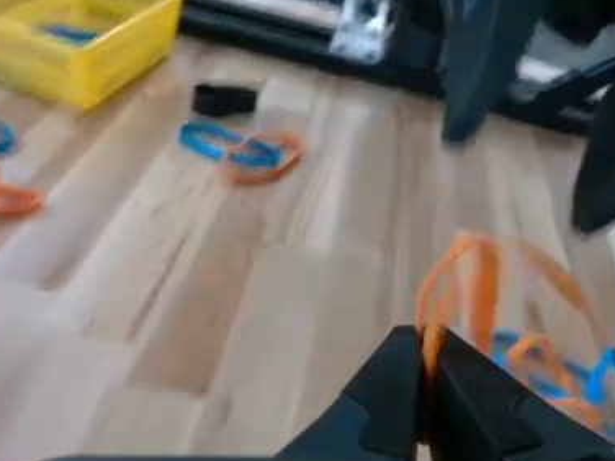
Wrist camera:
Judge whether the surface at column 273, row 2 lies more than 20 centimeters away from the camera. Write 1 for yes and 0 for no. 1
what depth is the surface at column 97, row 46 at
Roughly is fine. 40 centimeters, roughly.
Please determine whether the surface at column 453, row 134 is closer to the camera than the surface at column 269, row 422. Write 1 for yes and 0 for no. 1
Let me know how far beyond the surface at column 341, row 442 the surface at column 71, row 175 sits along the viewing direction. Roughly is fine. Approximately 31 centimeters.
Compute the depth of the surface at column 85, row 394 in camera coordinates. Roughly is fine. About 25 centimeters from the camera.
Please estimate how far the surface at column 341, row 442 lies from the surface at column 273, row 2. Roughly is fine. ~63 centimeters
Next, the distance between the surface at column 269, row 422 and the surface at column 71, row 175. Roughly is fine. Estimated: 22 centimeters.
